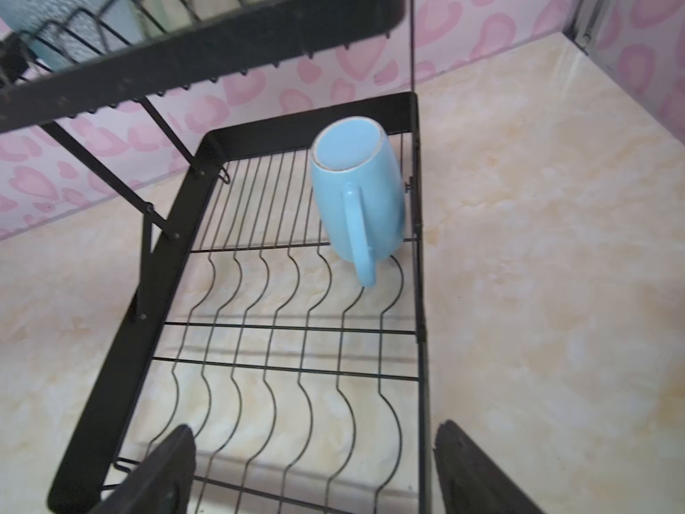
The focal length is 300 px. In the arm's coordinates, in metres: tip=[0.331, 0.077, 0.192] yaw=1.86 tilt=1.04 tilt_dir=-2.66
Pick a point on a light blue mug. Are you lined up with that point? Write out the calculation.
Light blue mug: at (357, 183)
Spot straight below the gripper: (379, 456)
Offset right in the picture ≈ 0.014 m (as if seen from straight overhead; perspective puts the point's pixel left of the landing spot)
Offset up in the picture ≈ 0.165 m
Picture right, in the arm's axes = (cos(yaw), sin(yaw)) = (cos(1.86), sin(1.86)) = (-0.285, 0.958)
Picture up, in the arm's axes = (-sin(yaw), cos(yaw)) = (-0.958, -0.285)
Move = offset right × picture right + offset up × picture up = 0.014 × (-0.285, 0.958) + 0.165 × (-0.958, -0.285) = (-0.162, -0.034) m
Goal = tip + move = (0.331, 0.077) + (-0.162, -0.034) = (0.169, 0.043) m
Distance to move = √((-0.162)² + (-0.034)²) = 0.166 m
Lined up (within 0.02 m)? 0.166 ≥ 0.02, so no
